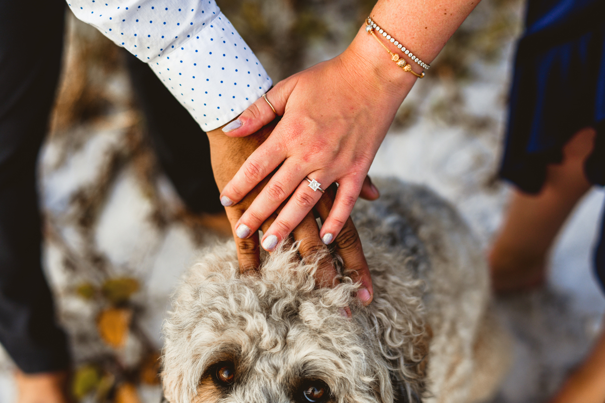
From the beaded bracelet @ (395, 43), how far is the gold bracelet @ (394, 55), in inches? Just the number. 0.4
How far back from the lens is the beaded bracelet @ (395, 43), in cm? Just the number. 38.6
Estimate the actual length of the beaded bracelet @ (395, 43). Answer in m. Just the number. 0.059
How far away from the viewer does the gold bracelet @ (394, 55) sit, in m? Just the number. 0.387
